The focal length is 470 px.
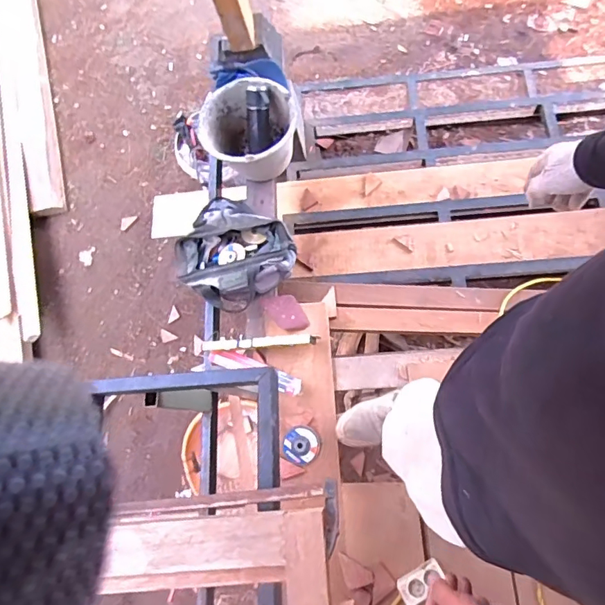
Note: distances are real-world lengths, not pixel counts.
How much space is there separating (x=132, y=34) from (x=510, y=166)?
204.1 centimetres

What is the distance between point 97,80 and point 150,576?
2.423 meters

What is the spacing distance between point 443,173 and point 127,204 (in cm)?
145.2

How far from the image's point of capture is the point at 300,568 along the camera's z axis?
0.725 m

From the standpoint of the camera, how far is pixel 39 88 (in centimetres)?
238.3

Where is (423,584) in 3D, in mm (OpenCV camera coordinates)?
(278, 642, 1110)

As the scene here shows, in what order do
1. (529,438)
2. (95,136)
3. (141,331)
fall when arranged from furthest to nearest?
(95,136) > (141,331) > (529,438)

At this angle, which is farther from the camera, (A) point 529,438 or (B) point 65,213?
(B) point 65,213

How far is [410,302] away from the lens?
141.0 cm

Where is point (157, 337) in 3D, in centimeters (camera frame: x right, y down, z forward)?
(-63.0, 15.1, 211.1)

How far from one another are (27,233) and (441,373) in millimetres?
1893

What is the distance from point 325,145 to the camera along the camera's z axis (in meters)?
2.166

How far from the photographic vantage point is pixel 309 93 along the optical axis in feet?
7.273

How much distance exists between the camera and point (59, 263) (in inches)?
87.14

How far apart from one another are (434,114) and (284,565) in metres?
1.883

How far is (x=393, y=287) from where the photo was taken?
1.432 meters

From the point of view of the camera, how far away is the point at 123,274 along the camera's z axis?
2.184m

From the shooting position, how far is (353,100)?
7.240 feet

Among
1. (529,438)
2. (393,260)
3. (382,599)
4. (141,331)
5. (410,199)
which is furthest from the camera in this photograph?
(141,331)

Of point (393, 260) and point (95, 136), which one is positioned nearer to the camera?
point (393, 260)

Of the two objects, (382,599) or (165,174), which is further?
(165,174)

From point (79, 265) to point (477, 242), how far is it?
5.668 ft

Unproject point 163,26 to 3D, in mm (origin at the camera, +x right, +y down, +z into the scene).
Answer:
(-733, -1453, 2438)
